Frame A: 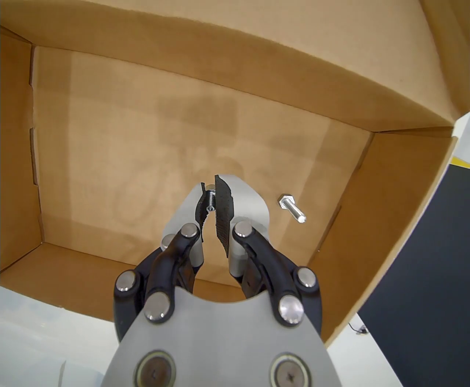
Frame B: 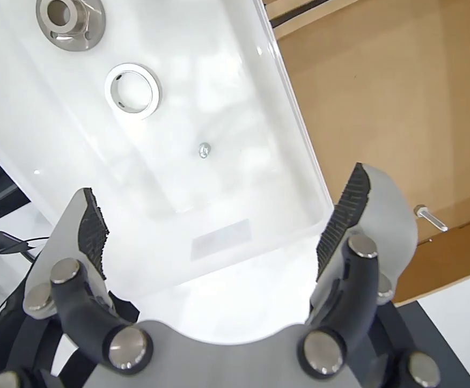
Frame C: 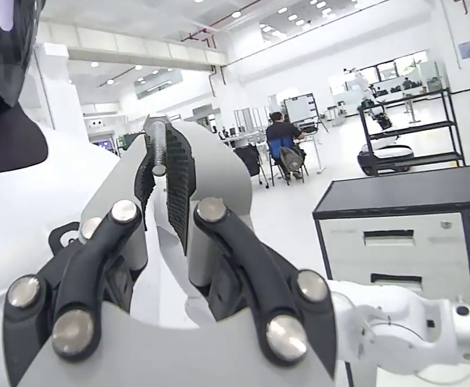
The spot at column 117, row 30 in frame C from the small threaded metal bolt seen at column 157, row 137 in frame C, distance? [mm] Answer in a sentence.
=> The distance of the spot at column 117, row 30 in frame C from the small threaded metal bolt seen at column 157, row 137 in frame C is about 6590 millimetres.
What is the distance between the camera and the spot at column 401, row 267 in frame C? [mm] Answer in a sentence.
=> Seen from the camera, the spot at column 401, row 267 in frame C lies at a depth of 840 millimetres.
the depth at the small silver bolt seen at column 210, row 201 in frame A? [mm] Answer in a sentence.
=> From where the picture was taken, the small silver bolt seen at column 210, row 201 in frame A is about 125 millimetres away.
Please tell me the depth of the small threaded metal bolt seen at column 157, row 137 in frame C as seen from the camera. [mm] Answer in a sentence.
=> In camera coordinates, the small threaded metal bolt seen at column 157, row 137 in frame C has a depth of 119 millimetres.
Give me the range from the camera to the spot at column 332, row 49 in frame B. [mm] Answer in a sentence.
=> The photo places the spot at column 332, row 49 in frame B at a depth of 223 millimetres.
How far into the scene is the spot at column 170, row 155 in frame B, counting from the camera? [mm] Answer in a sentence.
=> From where the picture was taken, the spot at column 170, row 155 in frame B is about 266 millimetres away.
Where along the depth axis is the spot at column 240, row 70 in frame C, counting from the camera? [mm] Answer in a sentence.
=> The spot at column 240, row 70 in frame C lies at roughly 6797 millimetres from the camera.
